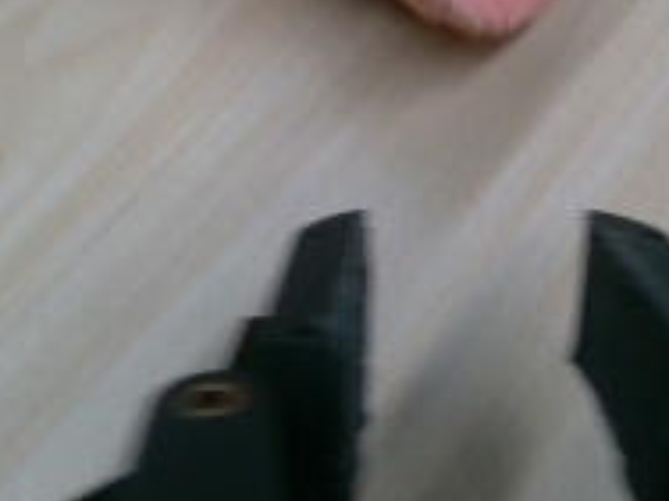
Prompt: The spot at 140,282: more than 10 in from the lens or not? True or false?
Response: False.

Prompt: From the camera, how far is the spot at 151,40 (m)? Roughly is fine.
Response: 0.16 m.

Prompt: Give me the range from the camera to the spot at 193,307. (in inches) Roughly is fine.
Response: 5 in.

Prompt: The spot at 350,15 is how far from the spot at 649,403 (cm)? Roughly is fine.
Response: 11 cm.

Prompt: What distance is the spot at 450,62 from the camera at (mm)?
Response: 155 mm.

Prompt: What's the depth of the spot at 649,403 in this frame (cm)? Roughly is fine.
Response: 8 cm.

